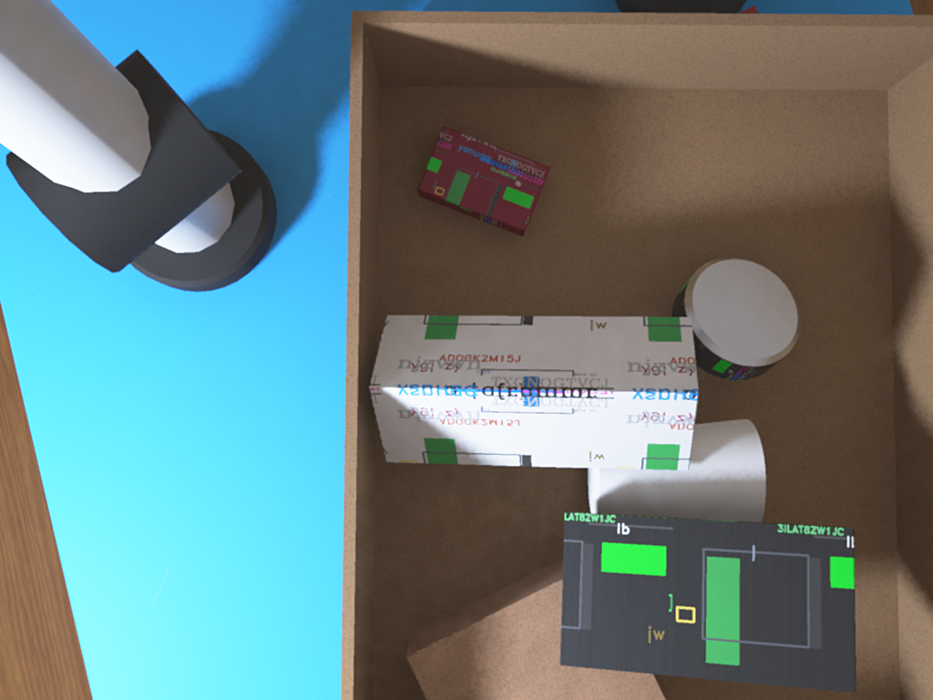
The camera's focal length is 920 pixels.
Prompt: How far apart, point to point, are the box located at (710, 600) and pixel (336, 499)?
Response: ~27.7 centimetres

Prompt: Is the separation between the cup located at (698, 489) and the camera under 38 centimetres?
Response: no

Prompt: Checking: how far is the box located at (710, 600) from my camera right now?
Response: ~56.1 centimetres

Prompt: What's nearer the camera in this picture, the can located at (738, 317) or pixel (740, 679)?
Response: pixel (740, 679)

